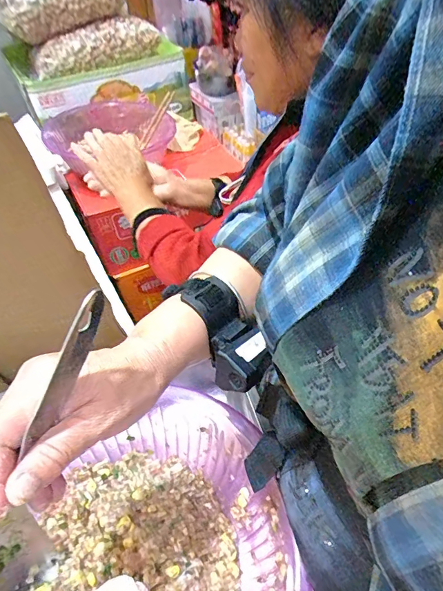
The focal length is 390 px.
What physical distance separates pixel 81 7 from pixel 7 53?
228 millimetres

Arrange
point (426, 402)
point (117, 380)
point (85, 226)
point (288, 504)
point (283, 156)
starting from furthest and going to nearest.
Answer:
point (85, 226) > point (283, 156) > point (288, 504) > point (117, 380) > point (426, 402)

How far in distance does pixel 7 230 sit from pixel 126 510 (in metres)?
0.278

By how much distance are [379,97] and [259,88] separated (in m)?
0.424

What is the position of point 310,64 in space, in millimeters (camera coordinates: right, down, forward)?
(115, -286, 516)

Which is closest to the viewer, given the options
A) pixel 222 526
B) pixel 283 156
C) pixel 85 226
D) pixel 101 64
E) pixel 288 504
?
pixel 288 504

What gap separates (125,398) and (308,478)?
136mm

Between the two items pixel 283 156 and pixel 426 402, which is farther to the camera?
pixel 283 156

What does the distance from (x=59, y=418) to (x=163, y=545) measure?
0.708ft

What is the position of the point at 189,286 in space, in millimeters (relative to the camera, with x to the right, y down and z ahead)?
(-24, -6, 311)

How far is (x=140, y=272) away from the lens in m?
1.151

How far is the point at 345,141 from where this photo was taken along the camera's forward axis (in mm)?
201

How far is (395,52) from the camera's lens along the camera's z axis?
0.176 meters

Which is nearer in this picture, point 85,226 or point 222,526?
point 222,526

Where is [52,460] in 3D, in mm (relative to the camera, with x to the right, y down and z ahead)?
(-90, 89, 211)

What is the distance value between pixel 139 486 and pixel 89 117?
3.490ft

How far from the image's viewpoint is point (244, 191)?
0.638m

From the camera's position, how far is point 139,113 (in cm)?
121.7

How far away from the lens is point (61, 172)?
1.120 m

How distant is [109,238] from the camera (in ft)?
3.489

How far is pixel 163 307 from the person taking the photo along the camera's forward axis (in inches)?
12.12

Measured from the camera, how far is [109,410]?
232 millimetres

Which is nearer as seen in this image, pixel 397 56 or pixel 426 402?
pixel 426 402
